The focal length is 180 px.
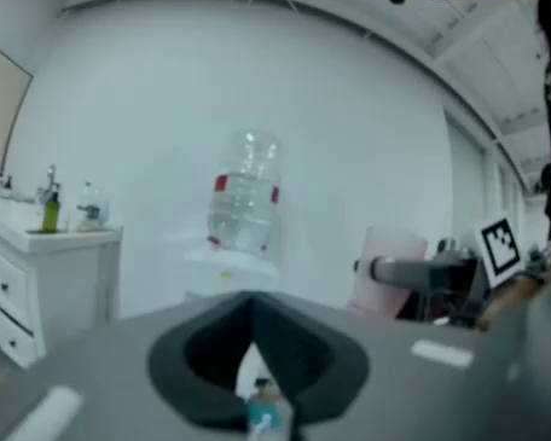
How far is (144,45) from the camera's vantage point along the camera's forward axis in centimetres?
72.8

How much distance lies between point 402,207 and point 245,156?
124.3 cm

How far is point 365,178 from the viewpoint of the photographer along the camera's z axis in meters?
1.145

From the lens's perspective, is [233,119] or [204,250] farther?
[233,119]

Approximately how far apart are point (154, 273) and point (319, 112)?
1.354m

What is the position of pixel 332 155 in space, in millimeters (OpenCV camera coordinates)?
(363, -399, 1077)

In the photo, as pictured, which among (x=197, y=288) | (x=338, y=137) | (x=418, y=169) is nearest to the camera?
(x=197, y=288)

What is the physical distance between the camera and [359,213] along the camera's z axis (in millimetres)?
1116

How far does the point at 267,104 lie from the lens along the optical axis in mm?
969

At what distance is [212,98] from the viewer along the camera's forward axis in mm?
873

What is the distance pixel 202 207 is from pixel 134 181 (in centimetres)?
38.6

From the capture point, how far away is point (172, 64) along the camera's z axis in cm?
79.7

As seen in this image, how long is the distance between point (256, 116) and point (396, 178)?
43.38 inches

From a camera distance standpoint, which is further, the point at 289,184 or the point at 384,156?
the point at 384,156

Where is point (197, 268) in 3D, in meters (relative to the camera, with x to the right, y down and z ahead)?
(-0.230, 0.149, 0.512)

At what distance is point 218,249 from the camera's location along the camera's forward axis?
0.581 meters

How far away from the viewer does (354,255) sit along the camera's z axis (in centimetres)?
109.7

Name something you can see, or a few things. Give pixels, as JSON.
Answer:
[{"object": "white cabinet", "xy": [27, 280]}, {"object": "water dispenser", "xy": [241, 210]}, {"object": "pink cup", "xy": [395, 247]}]
